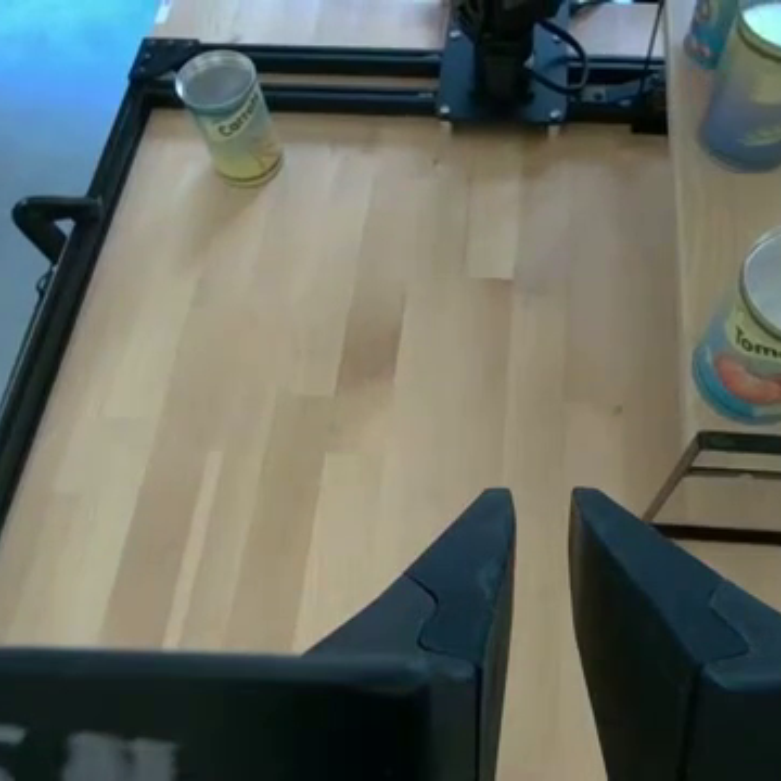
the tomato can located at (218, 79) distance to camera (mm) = 602
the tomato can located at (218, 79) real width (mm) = 61
